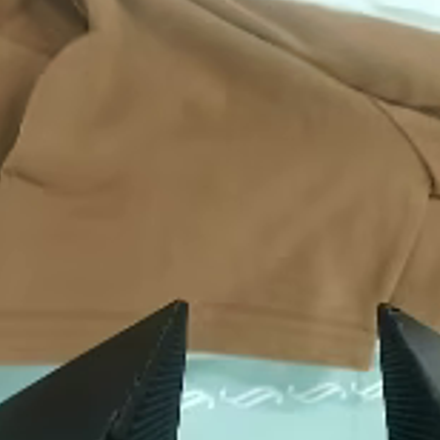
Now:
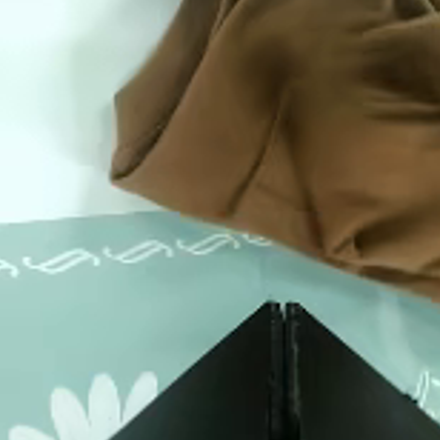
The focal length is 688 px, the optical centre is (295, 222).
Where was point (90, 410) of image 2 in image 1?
out of view
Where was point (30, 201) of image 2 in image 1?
hidden
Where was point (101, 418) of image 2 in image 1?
out of view
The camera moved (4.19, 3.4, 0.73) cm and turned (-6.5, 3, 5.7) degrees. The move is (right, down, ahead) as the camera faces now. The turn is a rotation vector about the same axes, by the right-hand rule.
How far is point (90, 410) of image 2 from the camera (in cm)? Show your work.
Match in image 1: out of view, so can't triangulate
Depth ≈ 31.0 cm
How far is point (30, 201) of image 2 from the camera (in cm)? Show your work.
Match in image 1: hidden, so can't triangulate
Depth ≈ 29.8 cm
